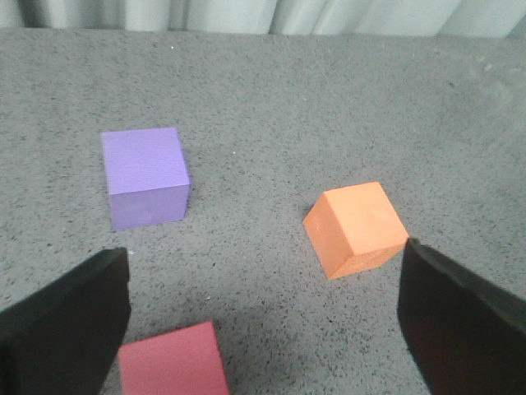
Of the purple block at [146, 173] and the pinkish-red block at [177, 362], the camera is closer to the pinkish-red block.
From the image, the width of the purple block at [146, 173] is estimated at 6.0 cm.
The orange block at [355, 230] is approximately 8.1 cm in width.
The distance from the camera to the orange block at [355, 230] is 33.7 cm.
